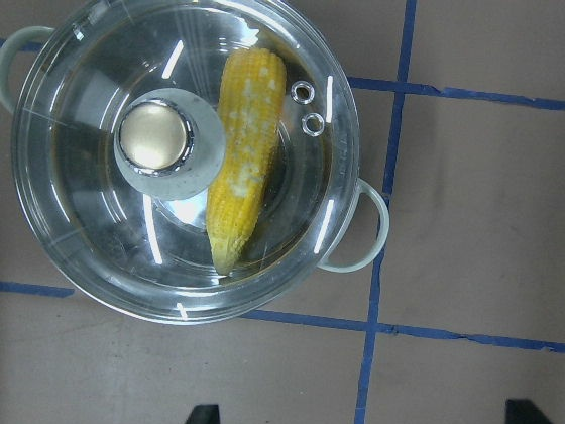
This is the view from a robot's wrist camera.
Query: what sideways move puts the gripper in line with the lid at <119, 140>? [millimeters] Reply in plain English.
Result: From here, 131 mm left.
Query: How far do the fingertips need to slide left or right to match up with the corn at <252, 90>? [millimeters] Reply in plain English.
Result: Probably 68 mm left.
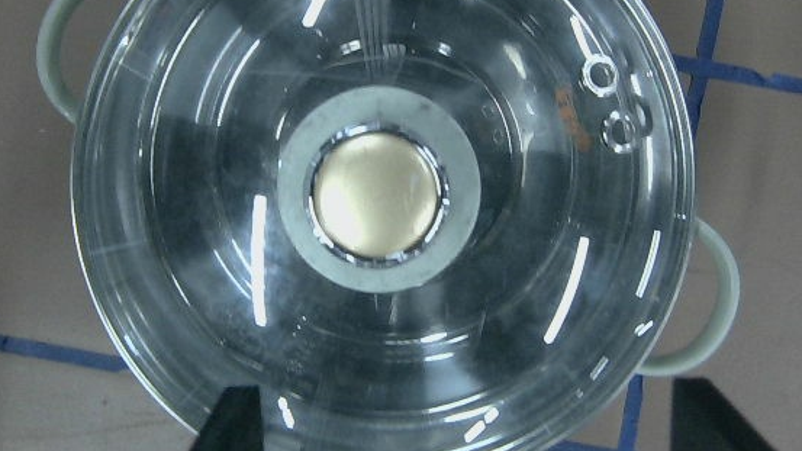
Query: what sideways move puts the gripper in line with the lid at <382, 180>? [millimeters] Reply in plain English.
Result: From here, 21 mm left.
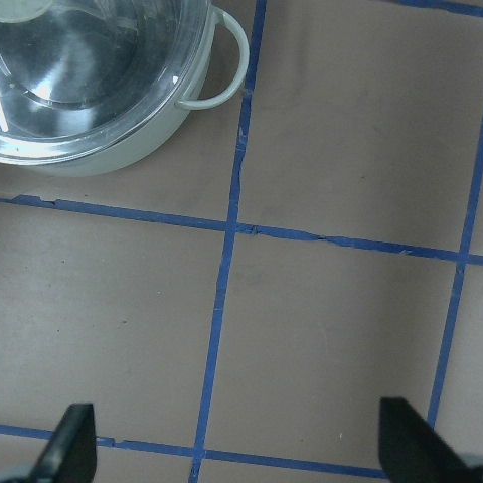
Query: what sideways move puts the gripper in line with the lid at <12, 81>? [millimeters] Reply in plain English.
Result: From here, 173 mm left.
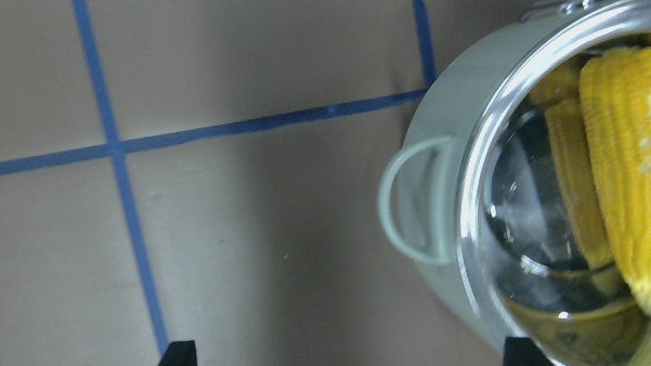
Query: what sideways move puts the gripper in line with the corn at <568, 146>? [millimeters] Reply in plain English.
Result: From here, 174 mm right.
